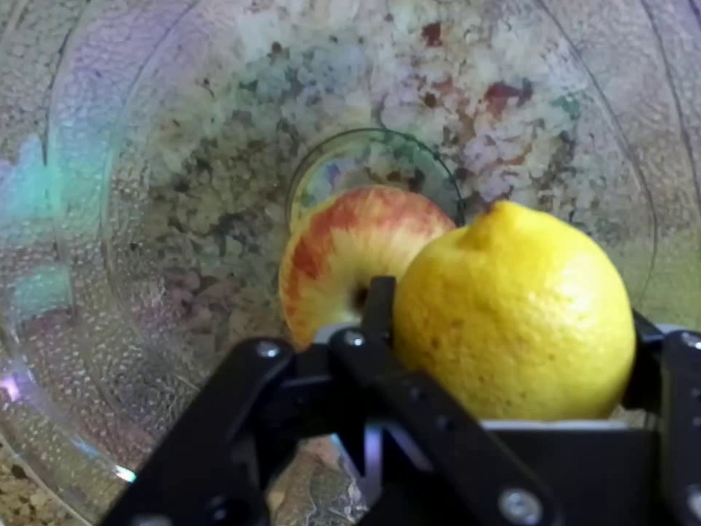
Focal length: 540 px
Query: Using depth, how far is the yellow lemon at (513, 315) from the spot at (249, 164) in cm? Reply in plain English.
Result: approx 18.9 cm
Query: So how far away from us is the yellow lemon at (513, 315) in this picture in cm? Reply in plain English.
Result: Its depth is about 11.3 cm.
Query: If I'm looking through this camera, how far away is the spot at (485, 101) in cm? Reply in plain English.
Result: 24.0 cm from the camera.
